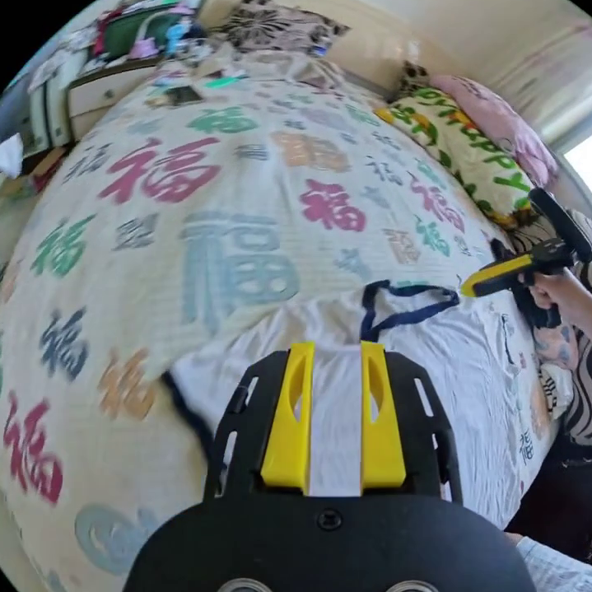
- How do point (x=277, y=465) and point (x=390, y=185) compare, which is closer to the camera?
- point (x=277, y=465)
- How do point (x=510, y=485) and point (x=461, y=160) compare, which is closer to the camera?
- point (x=510, y=485)
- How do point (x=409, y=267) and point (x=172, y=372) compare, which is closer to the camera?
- point (x=172, y=372)
